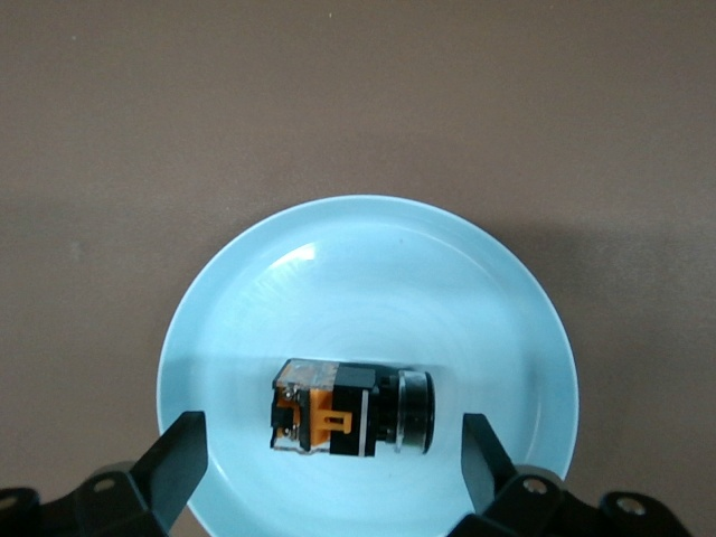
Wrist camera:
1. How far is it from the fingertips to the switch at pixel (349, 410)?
Roughly 1.4 cm
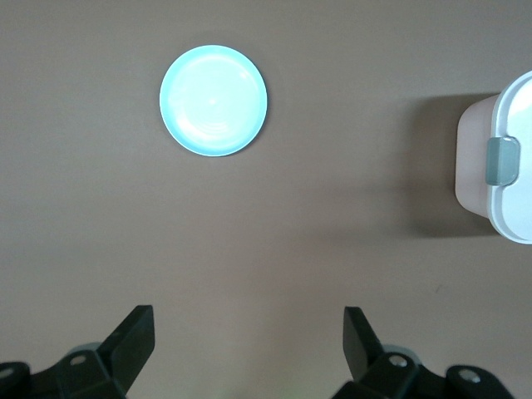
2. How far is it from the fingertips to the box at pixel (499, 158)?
Roughly 43.2 cm
